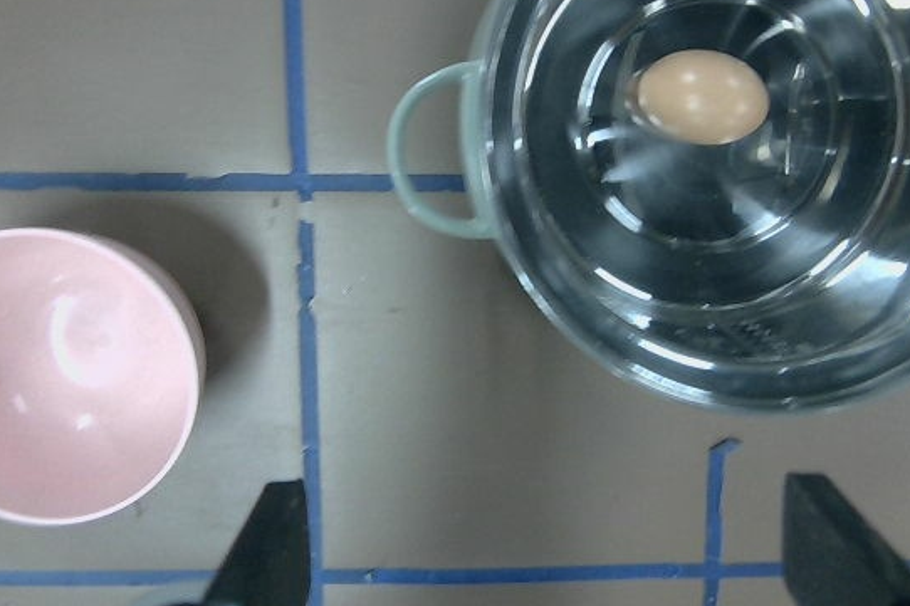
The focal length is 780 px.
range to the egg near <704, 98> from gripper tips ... 0.288 m
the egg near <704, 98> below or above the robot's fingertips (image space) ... above
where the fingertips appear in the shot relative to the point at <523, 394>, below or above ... below
